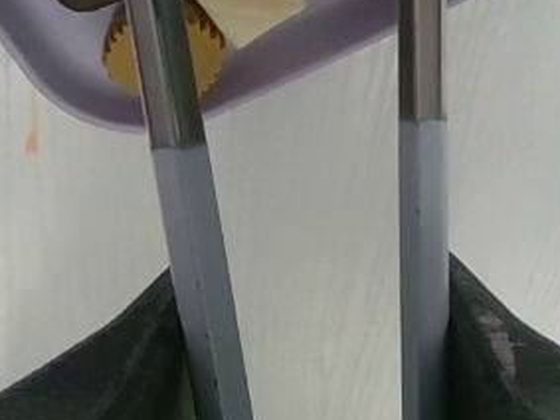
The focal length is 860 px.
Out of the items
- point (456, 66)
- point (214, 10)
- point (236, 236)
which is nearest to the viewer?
point (214, 10)

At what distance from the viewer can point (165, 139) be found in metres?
0.103

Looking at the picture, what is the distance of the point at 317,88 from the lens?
0.835 feet

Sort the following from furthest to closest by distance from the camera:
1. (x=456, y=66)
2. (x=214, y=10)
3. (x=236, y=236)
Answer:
(x=236, y=236)
(x=456, y=66)
(x=214, y=10)

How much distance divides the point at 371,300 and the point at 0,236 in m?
0.128

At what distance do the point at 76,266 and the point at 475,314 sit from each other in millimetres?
200

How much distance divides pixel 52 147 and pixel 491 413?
0.199 meters

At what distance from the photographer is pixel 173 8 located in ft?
0.335

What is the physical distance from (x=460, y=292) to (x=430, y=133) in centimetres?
2.4

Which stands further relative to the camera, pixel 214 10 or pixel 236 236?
pixel 236 236

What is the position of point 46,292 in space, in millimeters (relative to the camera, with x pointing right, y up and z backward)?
(-77, -27, -289)

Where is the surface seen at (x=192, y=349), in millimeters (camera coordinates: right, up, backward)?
(-10, -17, -106)

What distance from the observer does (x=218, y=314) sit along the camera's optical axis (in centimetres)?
11.1

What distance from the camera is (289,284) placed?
0.300 metres

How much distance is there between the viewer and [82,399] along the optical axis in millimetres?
84

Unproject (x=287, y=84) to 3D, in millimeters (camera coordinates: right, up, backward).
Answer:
(2, 35, -234)

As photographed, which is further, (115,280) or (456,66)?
(115,280)

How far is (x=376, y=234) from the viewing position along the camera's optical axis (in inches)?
11.49

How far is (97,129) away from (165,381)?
0.169 metres

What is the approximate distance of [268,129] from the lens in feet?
0.856

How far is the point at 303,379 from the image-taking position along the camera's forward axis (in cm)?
33.1

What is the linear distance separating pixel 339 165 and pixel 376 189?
16 mm
